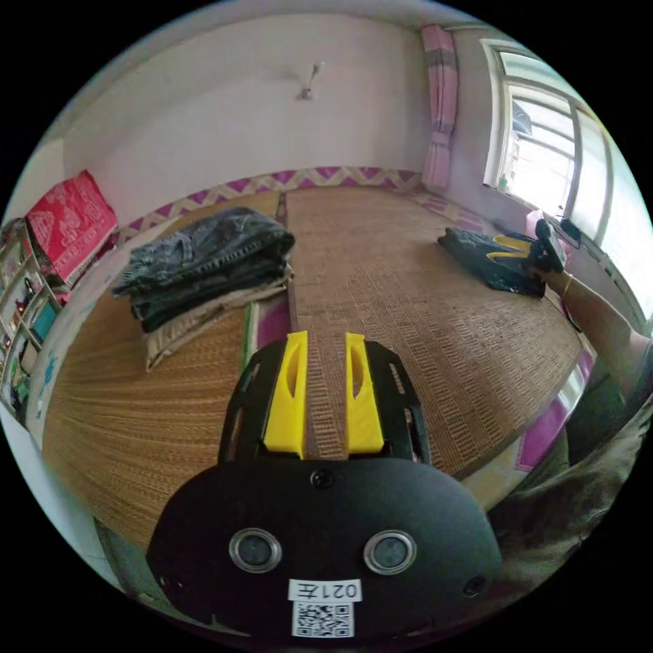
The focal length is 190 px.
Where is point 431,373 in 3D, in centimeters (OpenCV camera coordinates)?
(18.9, 7.5, 32.2)

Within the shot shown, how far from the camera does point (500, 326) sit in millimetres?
390

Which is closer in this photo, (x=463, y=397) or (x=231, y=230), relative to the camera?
(x=463, y=397)

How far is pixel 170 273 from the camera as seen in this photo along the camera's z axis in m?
0.28

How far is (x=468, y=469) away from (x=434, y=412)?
11.7cm

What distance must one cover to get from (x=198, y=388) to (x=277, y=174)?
194.5cm

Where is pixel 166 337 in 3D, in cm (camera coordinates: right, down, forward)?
(-34.2, 1.0, 31.7)

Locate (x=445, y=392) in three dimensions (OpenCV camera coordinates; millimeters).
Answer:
(207, 106, 296)

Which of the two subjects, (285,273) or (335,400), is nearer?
(335,400)

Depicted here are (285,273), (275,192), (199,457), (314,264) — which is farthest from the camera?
(275,192)

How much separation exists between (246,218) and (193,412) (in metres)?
0.45

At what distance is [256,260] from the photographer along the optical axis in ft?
1.22

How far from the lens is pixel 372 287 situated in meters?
0.48

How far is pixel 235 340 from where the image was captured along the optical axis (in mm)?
361

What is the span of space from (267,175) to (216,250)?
1.70 meters

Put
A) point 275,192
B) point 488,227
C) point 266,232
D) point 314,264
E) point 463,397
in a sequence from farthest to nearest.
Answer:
point 275,192 > point 488,227 > point 314,264 > point 266,232 > point 463,397

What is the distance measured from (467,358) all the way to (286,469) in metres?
0.42

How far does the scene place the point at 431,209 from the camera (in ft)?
3.51

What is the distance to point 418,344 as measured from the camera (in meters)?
0.36

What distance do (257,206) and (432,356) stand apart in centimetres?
139.1

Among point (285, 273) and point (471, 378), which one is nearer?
point (471, 378)

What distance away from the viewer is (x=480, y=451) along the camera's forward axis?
221 millimetres

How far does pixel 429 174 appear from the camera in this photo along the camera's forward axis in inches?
51.30
